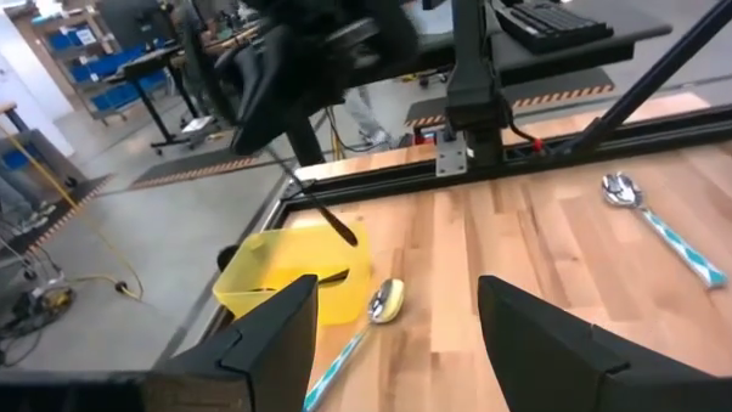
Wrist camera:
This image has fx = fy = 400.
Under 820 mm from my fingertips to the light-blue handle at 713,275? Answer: yes
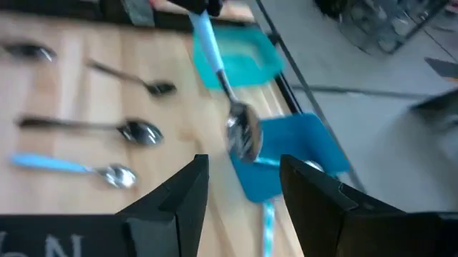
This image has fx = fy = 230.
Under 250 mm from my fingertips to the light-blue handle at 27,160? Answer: no
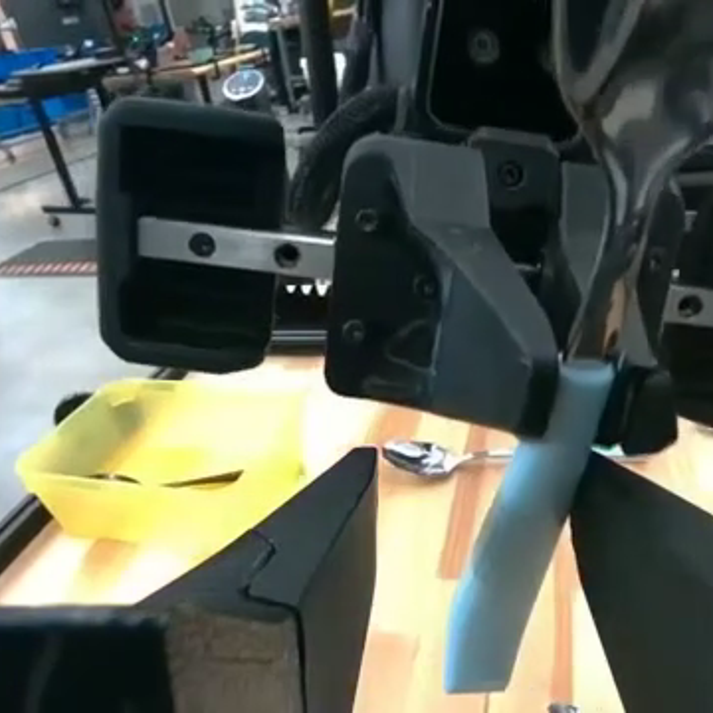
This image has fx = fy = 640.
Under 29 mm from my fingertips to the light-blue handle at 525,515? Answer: yes
